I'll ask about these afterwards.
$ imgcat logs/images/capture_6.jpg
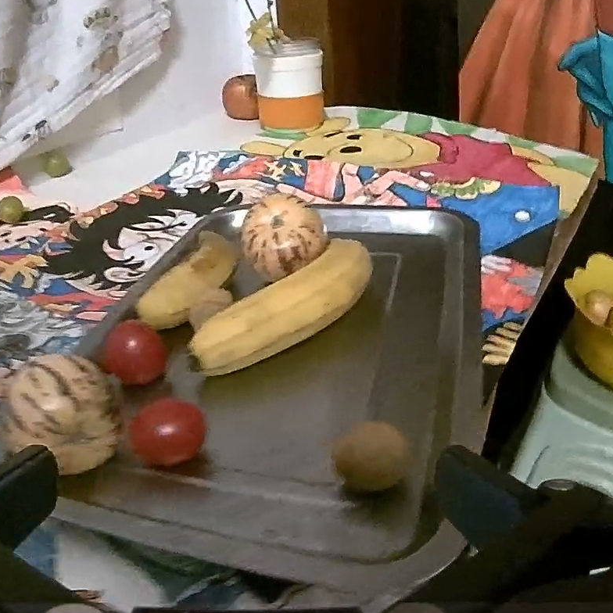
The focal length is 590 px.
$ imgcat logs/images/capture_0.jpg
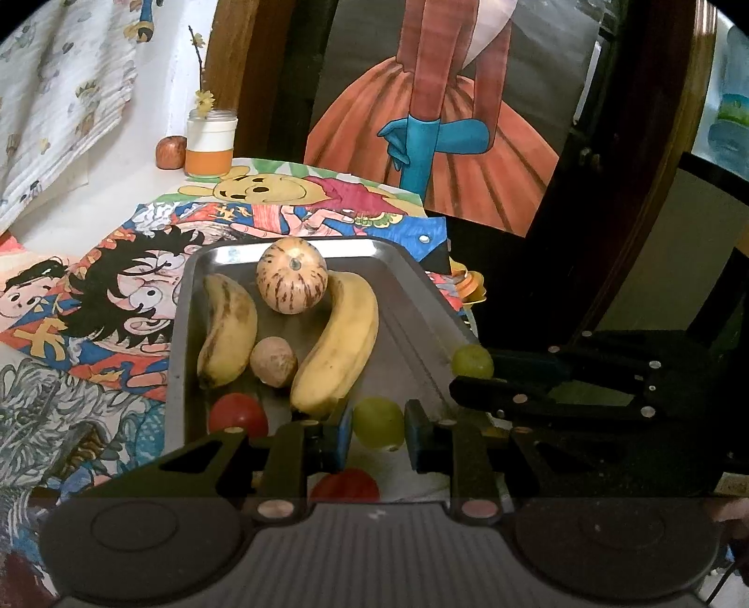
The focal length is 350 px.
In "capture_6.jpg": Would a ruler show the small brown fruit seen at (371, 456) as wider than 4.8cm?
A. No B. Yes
A
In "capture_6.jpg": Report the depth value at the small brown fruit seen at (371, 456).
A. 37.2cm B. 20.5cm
B
